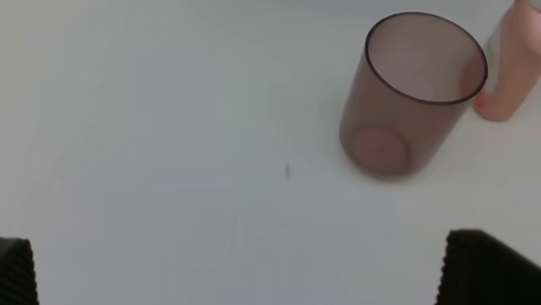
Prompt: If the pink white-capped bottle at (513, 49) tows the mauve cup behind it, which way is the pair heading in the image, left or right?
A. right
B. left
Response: A.

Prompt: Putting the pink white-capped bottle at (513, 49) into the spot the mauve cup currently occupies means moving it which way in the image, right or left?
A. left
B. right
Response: A.

